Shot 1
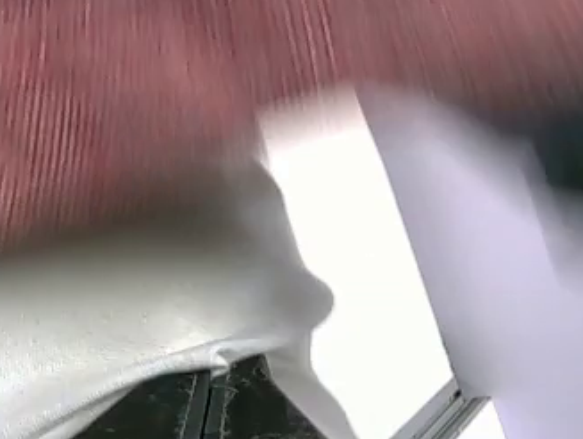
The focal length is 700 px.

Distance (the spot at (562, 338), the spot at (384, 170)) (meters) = 0.271
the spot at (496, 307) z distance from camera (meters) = 0.809
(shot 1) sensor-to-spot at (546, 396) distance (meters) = 0.800
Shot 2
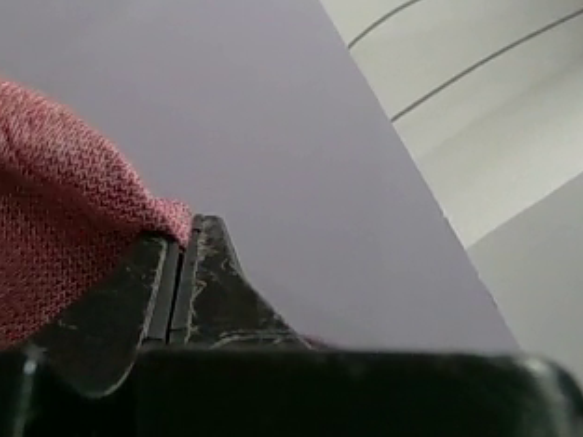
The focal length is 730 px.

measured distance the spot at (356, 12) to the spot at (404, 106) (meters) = 0.230
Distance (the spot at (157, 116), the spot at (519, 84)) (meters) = 1.032
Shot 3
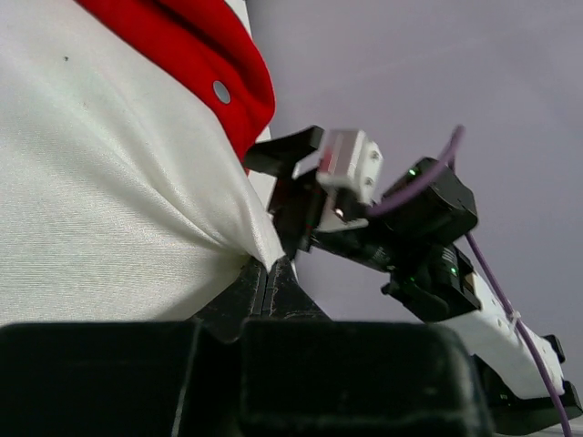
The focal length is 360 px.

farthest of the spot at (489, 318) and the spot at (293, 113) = spot at (293, 113)
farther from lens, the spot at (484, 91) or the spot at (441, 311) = spot at (484, 91)
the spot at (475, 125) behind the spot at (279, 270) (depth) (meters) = 0.583
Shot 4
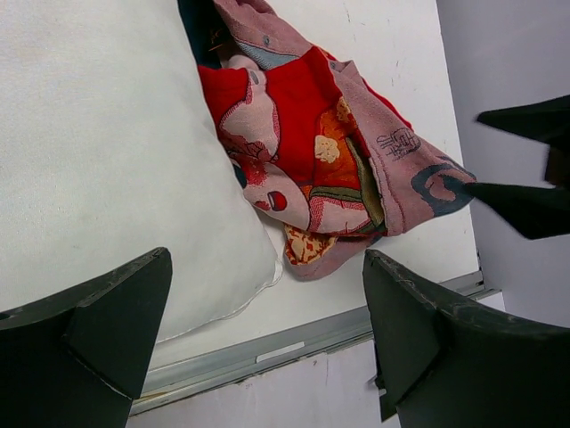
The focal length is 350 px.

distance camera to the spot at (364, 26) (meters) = 0.600
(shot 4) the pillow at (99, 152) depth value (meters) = 0.198
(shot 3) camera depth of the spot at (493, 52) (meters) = 0.673
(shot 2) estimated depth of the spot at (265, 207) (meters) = 0.907
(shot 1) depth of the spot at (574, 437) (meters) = 0.792
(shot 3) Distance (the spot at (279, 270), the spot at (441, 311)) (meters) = 0.280
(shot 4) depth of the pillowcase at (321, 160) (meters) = 0.385
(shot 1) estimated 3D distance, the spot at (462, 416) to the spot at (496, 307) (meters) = 0.130
